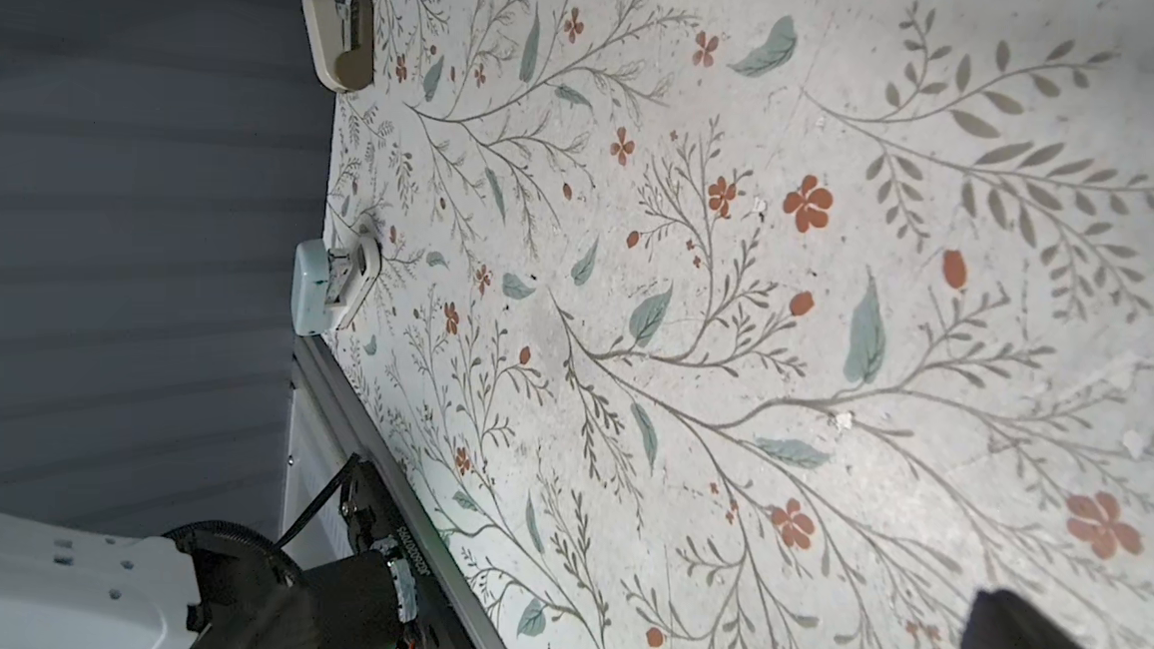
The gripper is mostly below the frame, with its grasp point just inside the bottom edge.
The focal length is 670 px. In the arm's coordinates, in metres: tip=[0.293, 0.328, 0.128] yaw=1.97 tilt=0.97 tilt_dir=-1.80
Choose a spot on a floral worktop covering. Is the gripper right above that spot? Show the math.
Floral worktop covering: at (984, 135)
Going straight down, the gripper lands at: (981, 464)
Error right in the picture ≈ 0.003 m
Error up in the picture ≈ 0.078 m
Picture right, in the arm's axes = (cos(yaw), sin(yaw)) = (cos(1.97), sin(1.97)) = (-0.389, 0.921)
Picture up, in the arm's axes = (-sin(yaw), cos(yaw)) = (-0.921, -0.389)
Move = error right × picture right + error up × picture up = 0.003 × (-0.389, 0.921) + 0.078 × (-0.921, -0.389) = (-0.073, -0.028) m
Target = tip + move = (0.293, 0.328) + (-0.073, -0.028) = (0.220, 0.300) m
Distance to move = √((-0.073)² + (-0.028)²) = 0.078 m
Lined up (within 0.02 m)? 0.078 ≥ 0.02, so no
